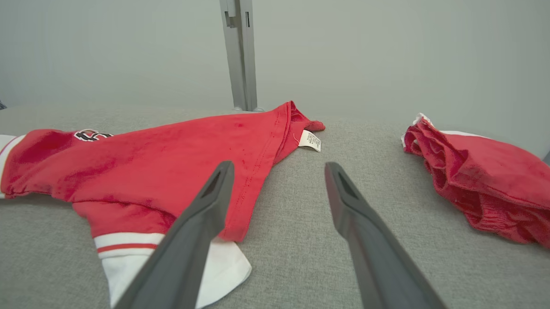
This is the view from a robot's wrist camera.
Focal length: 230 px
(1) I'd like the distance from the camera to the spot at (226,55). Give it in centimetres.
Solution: about 65.1 centimeters
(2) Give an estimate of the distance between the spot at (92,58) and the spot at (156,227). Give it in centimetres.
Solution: about 80.7 centimeters
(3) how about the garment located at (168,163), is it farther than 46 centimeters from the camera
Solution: no
